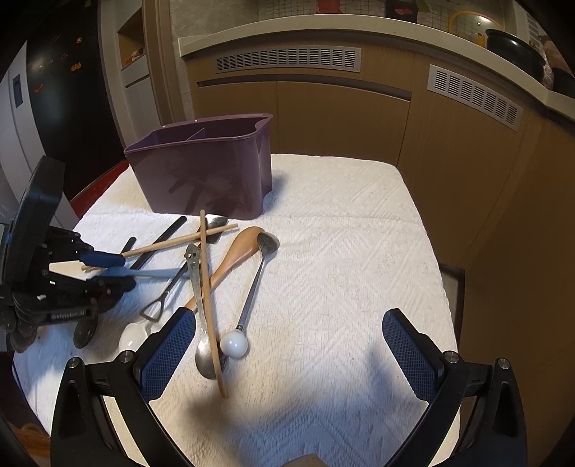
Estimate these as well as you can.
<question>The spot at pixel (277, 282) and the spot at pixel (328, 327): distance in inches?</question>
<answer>2.5 inches</answer>
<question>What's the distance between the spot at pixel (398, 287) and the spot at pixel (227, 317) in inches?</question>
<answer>6.5 inches</answer>
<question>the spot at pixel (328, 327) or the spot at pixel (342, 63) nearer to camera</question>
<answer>the spot at pixel (328, 327)</answer>
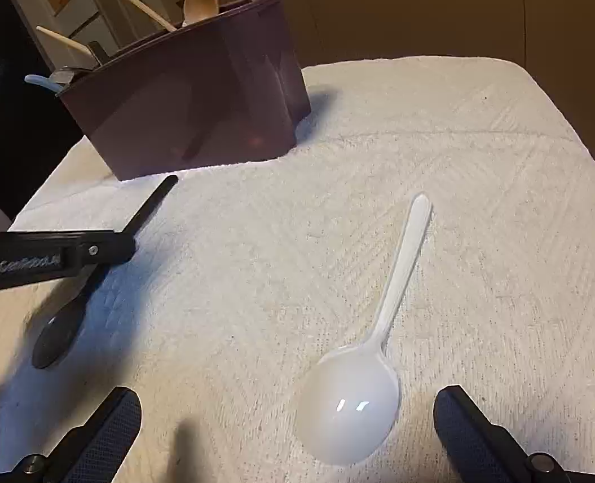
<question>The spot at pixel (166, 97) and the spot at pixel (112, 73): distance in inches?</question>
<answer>1.8 inches</answer>
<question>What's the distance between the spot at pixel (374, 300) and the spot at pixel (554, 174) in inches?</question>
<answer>5.5 inches</answer>
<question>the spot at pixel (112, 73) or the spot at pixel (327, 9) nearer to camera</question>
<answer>the spot at pixel (112, 73)</answer>
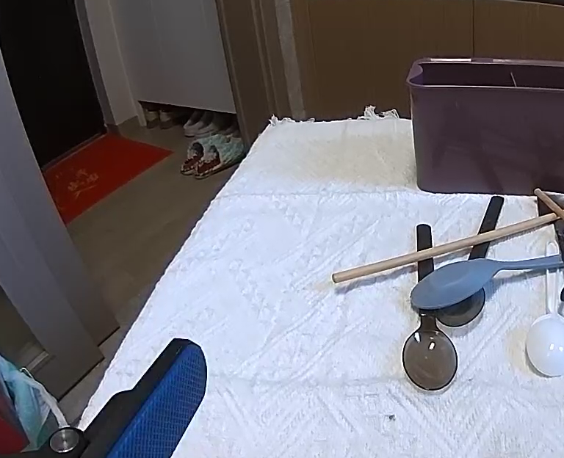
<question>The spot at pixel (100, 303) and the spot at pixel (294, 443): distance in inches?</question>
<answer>36.2 inches</answer>
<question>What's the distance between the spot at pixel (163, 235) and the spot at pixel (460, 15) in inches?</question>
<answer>41.6 inches</answer>
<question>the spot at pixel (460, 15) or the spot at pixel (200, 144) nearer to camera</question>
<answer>the spot at pixel (460, 15)</answer>
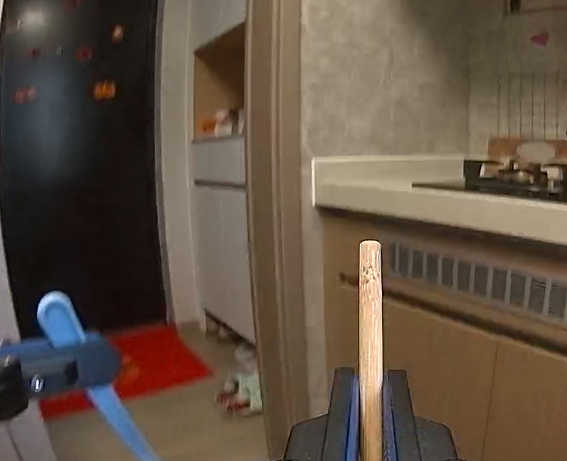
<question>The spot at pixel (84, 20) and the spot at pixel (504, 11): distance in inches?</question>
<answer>77.6 inches</answer>
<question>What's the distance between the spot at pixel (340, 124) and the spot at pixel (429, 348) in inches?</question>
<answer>22.6 inches</answer>
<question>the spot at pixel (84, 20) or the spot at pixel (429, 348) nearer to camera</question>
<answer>the spot at pixel (429, 348)</answer>
